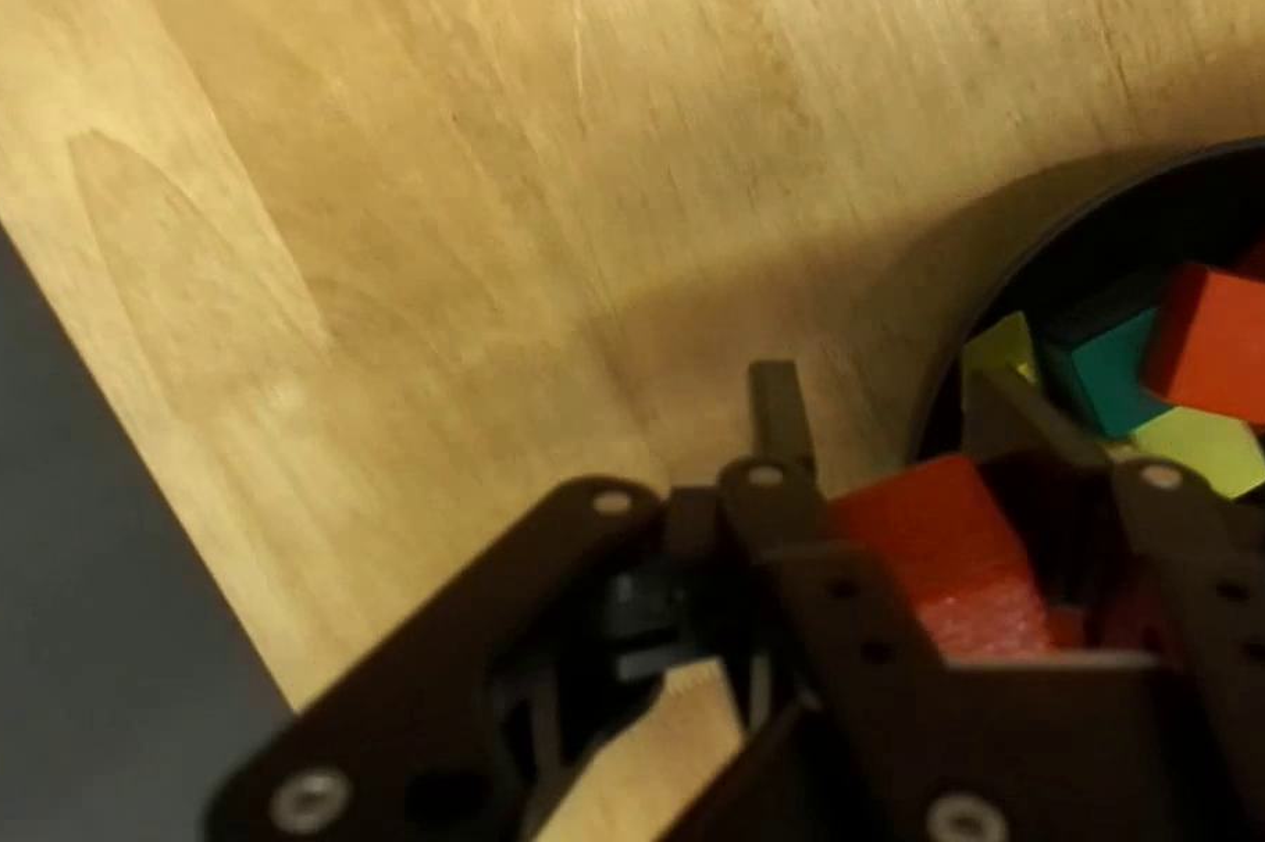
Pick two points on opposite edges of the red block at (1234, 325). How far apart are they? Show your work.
Physical span ~ 3.2 cm
Edge pixels: (1212, 411), (1247, 278)
Span in the image = sqrt((1247 - 1212)**2 + (411 - 278)**2) = 138 px
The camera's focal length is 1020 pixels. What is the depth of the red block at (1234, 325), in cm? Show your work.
Distance = focal length * physical span / span in the image = 1020 * 3.2 / 138 = 23.7 cm
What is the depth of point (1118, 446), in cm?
26.5
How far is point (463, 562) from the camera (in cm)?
31.4
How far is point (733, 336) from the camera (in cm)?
29.9
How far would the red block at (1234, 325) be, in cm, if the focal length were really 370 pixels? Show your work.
Distance = focal length * physical span / span in the image = 370 * 3.2 / 138 = 8.6 cm
